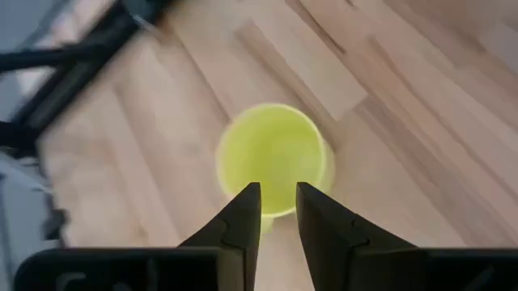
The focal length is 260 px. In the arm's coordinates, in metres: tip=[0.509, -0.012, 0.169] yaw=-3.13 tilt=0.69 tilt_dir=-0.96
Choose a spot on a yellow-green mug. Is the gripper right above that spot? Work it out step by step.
Yellow-green mug: at (273, 153)
Spot straight below the gripper: (340, 196)
Offset right in the image ≈ -0.067 m
Offset up in the image ≈ 0.048 m
Image right, in the arm's axes = (cos(yaw), sin(yaw)) = (cos(-3.13), sin(-3.13)) = (-1.000, -0.012)
Image up, in the arm's axes = (-sin(yaw), cos(yaw)) = (0.012, -1.000)
Move = offset right × image right + offset up × image up = -0.067 × (-1.000, -0.012) + 0.048 × (0.012, -1.000) = (0.068, -0.047) m
Goal = tip + move = (0.509, -0.012) + (0.068, -0.047) = (0.577, -0.059) m
Length of the move = √(0.068² + (-0.047)²) = 0.083 m
Lined up (within 0.02 m)? 0.083 ≥ 0.02, so no
